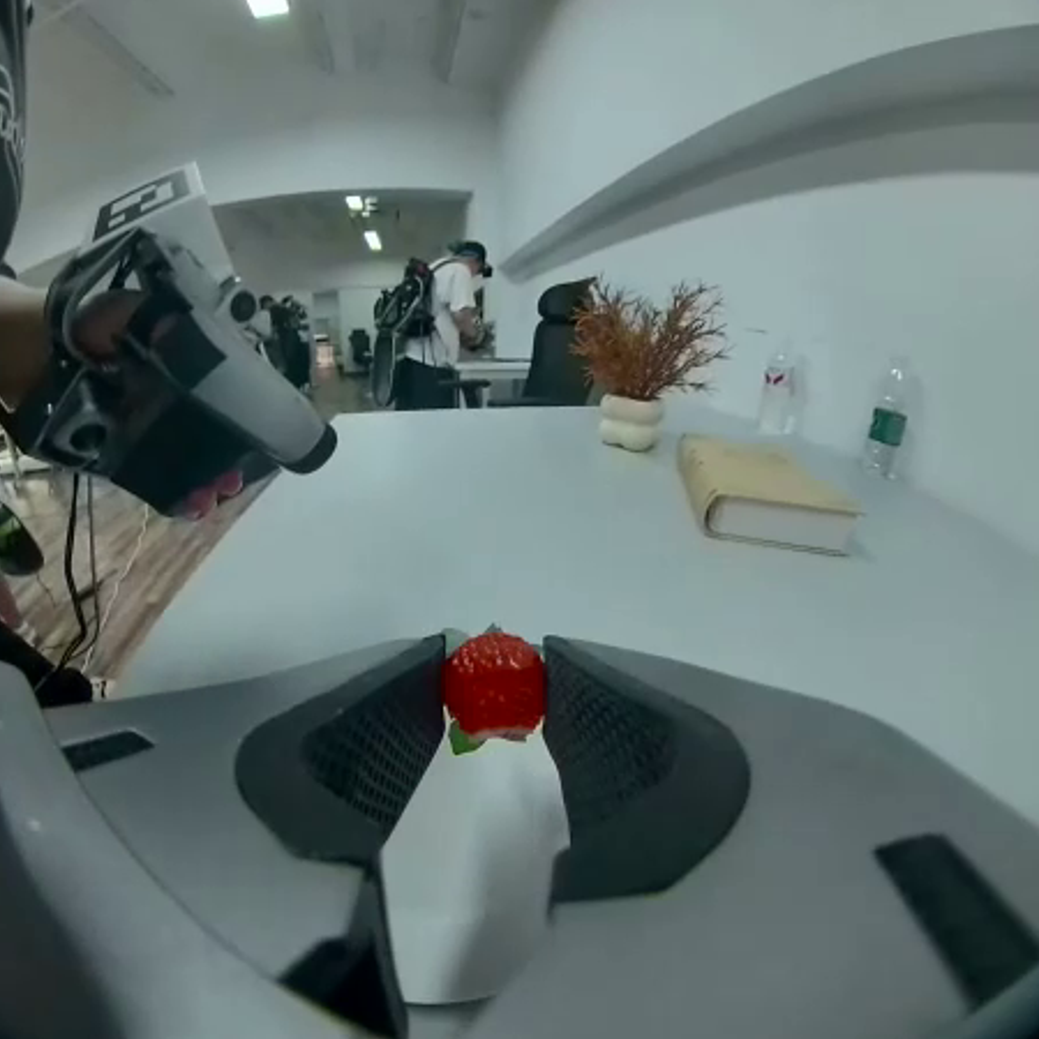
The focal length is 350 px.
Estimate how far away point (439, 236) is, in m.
3.961
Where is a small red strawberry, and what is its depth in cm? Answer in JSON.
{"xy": [492, 686], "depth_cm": 9.5}
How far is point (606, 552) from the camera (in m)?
0.279
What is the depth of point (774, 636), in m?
0.181
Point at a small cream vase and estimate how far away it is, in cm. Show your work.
Position in the image: (631, 425)
Opposite edges: (601, 421), (658, 427)
Apparent span = √((658 − 601)² + (427 − 421)²) = 57 px
Physical span ≈ 9.1 cm
Distance from the camera = focal length × physical span / apparent span = 350 × 9.1 / 57 = 55.9 cm
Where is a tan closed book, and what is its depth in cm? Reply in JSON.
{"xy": [767, 497], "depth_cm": 27.2}
